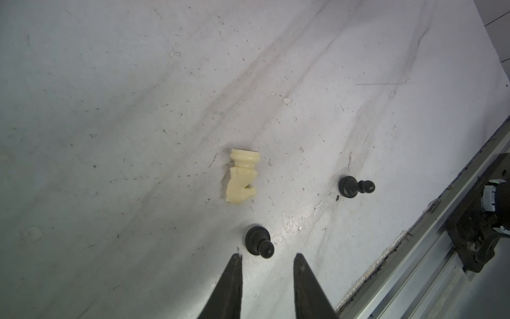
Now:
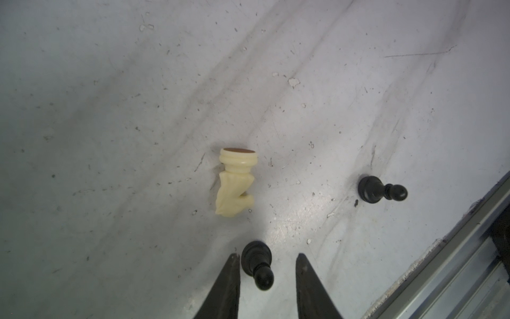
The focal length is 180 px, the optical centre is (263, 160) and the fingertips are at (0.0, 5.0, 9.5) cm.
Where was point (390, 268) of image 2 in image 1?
[367, 254]
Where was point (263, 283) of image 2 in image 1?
[266, 252]
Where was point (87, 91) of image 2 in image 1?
[126, 100]
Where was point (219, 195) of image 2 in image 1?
[229, 186]
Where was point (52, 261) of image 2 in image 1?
[88, 237]
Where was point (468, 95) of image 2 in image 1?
[422, 116]
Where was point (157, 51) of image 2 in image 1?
[183, 72]
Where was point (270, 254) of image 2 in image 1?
[269, 237]
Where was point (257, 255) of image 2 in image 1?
[258, 235]
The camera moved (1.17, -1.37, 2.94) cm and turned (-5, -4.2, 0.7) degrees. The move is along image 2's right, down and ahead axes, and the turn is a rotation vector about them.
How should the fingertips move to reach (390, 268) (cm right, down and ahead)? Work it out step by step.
In image 1: (367, 254)
Lens distortion: small
Without the rotation = (367, 254) rotated by (5, 4.2, -0.7) degrees = (382, 237)
Shift in y = 237 - 268 = -31 px
Pixels from centre = 237 - 160 = 77 px
Depth = (focal length × move down - pixels from centre × move ahead) / shift = (180 × (-1.37) - 77 × 2.94) / (-31) = (-246.6 - 226.38) / (-31) = -472.98 / (-31) = 15.3 cm
Right of the camera ≈ 10.8 cm
Down from the camera ≈ 8.7 cm
Offset = (right, down, depth) - fingertips = (10.8, 8.7, 15.3) - (0.0, 5.0, 9.5) = (10.8, 3.7, 5.8) cm
Between the fingers? no
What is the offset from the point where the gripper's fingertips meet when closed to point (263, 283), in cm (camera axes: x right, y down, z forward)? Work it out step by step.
In image 1: (266, 252)
Lens distortion: small
Without the rotation = (266, 252) rotated by (5, 4.2, -0.7) degrees = (280, 233)
Shift in y = 233 - 283 = -50 px
Pixels from centre = 233 - 160 = 73 px
Depth = (focal length × move down - pixels from centre × move ahead) / shift = (180 × (-1.37) - 73 × 2.94) / (-50) = (-246.6 - 214.62) / (-50) = -461.22 / (-50) = 9.2 cm
Right of the camera ≈ 0.0 cm
Down from the camera ≈ 6.0 cm
Offset = (right, down, depth) - fingertips = (0.0, 6.0, 9.2) - (0.0, 5.0, 9.5) = (0.0, 1.0, -0.3) cm
Between the fingers? yes
